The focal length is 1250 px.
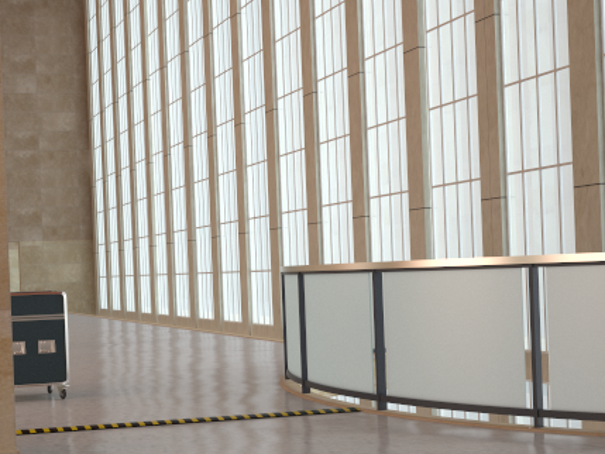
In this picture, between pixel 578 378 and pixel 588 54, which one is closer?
pixel 578 378

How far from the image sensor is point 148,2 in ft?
172

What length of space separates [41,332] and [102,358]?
856 centimetres

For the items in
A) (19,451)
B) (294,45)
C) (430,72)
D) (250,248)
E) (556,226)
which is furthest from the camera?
(250,248)

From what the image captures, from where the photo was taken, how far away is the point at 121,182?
5856 centimetres

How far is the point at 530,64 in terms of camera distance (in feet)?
77.4

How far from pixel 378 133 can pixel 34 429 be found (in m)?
17.7

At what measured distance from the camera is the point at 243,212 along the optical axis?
131ft

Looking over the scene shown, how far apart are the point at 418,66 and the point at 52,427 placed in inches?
630

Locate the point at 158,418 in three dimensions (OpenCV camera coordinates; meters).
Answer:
(-1.72, 2.29, 14.78)

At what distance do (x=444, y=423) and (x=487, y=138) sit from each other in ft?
39.8

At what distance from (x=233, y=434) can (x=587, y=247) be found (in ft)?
34.1

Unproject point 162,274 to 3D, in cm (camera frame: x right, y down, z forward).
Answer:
(-577, 195, 5123)

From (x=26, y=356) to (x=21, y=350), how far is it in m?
0.15

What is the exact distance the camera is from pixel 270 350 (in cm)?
2673

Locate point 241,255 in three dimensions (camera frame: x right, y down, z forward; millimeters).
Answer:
(-1970, 939, 40347)

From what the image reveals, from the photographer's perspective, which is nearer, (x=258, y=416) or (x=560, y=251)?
(x=258, y=416)

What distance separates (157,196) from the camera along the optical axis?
51.8 metres

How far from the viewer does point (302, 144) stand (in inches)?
1385

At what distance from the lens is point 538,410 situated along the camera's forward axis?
12831mm

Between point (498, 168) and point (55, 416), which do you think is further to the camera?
point (498, 168)

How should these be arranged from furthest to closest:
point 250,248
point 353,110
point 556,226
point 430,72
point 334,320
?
point 250,248
point 353,110
point 430,72
point 556,226
point 334,320

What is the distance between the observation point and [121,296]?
5875cm
